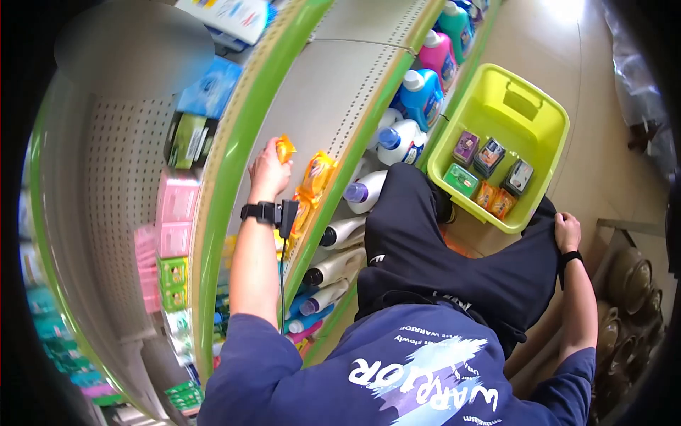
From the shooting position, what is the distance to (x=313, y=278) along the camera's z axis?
0.68 metres

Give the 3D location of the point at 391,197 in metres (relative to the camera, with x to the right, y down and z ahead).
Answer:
(0.086, -0.057, 0.478)

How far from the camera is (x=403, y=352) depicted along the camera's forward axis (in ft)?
0.70

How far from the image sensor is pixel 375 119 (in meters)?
0.44

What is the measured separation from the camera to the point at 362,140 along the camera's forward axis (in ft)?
1.50

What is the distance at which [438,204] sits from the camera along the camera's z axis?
60.5 centimetres

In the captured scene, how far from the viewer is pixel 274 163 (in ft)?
1.18

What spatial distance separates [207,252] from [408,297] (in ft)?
1.17

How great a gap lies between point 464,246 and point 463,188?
26.9 cm

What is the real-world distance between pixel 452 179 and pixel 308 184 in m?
0.49

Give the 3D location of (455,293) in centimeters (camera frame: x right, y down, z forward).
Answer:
(18.9, 13.0, 35.4)

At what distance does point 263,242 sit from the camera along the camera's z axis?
328mm

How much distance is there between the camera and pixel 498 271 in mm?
340

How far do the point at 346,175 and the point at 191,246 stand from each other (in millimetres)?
357

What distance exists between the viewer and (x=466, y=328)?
26.4 cm

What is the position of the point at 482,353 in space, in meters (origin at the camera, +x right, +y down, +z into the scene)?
(0.193, 0.194, 0.237)
